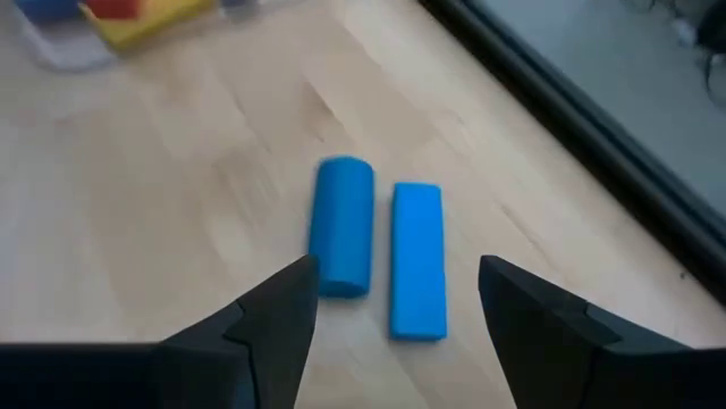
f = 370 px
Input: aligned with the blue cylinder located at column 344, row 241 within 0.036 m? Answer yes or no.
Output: yes
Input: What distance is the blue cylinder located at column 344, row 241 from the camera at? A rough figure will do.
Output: 0.16 m
